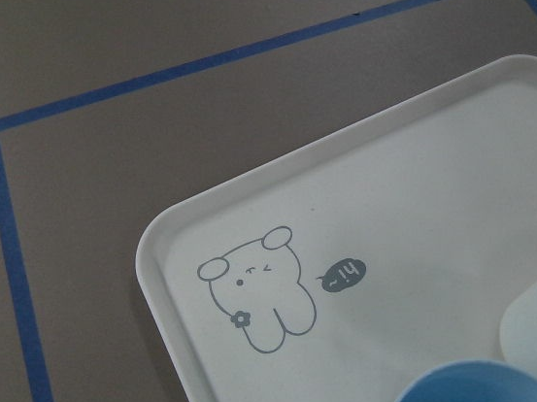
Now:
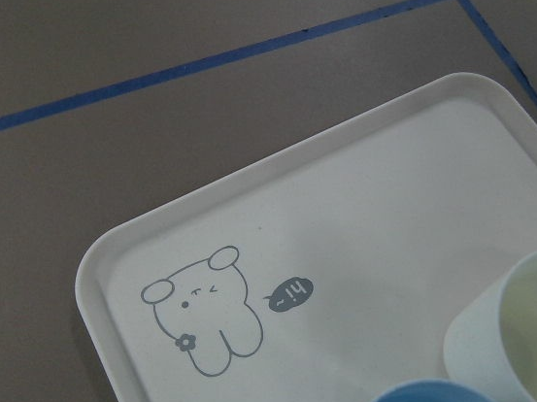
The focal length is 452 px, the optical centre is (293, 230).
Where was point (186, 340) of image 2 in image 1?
[241, 317]
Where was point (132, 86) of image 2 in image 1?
[187, 70]
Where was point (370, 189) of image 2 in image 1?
[423, 173]
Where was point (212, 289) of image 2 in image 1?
[266, 268]
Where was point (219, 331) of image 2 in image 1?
[273, 309]
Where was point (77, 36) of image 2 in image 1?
[133, 21]
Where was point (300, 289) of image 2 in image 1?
[353, 270]
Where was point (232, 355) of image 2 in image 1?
[286, 333]
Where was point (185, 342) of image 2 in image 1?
[240, 319]
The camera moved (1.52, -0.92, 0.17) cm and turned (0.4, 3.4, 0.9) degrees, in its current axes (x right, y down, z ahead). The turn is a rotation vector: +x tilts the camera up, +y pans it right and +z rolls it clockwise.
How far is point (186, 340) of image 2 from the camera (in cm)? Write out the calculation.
Match in image 1: (241, 317)
Lens distortion: small
Corrected for the turn = (241, 317) rotated by (-0.4, -3.4, -0.9) degrees = (215, 322)
Parallax in x = 215 - 186 = 29 px
Pixels from centre = 215 - 293 = -78 px
Depth = (focal length * move right - pixels from centre * move ahead) / parallax = (452 * 1.52 - (-78) * 0.17) / 29 = (687.04 - (-13.26)) / 29 = 700.3 / 29 = 24.1 cm
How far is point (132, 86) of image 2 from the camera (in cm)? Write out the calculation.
Match in image 1: (187, 70)
Lens distortion: small
Corrected for the turn = (187, 70) rotated by (-0.4, -3.4, -0.9) degrees = (156, 73)
Parallax in x = 156 - 132 = 24 px
Pixels from centre = 156 - 293 = -137 px
Depth = (focal length * move right - pixels from centre * move ahead) / parallax = (452 * 1.52 - (-137) * 0.17) / 24 = (687.04 - (-23.29)) / 24 = 710.33 / 24 = 29.6 cm
